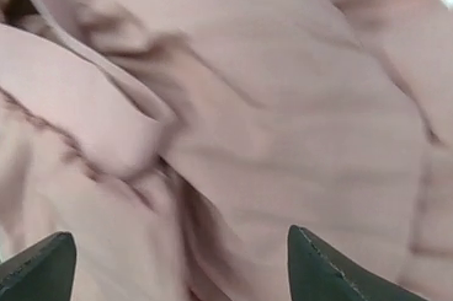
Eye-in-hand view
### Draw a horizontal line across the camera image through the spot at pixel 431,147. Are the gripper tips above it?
No.

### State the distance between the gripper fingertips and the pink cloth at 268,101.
79 mm.

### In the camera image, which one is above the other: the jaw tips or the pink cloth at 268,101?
The pink cloth at 268,101.

